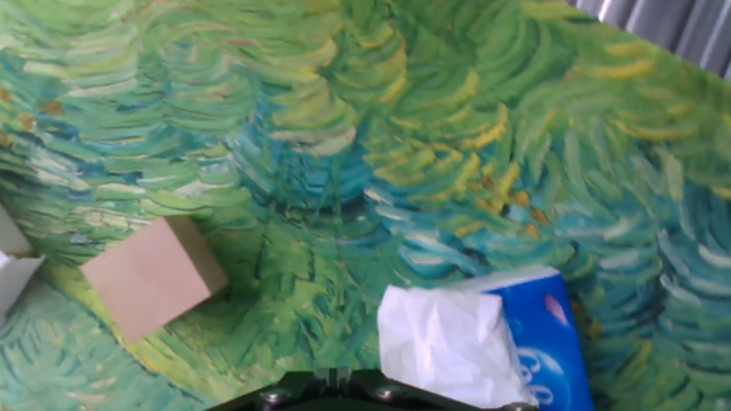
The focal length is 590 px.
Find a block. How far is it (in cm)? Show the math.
Position in the image: (158, 272)
Endpoints: (105, 306), (205, 244)
Size in the image = √((205 - 105)² + (306 - 244)²) = 118 px
Real size ≈ 7.6 cm
Depth = focal length × real size / size in the image = 590 × 7.6 / 118 = 38.0 cm
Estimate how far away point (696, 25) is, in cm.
42.8
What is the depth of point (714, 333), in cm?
42.6
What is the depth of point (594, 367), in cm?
42.7
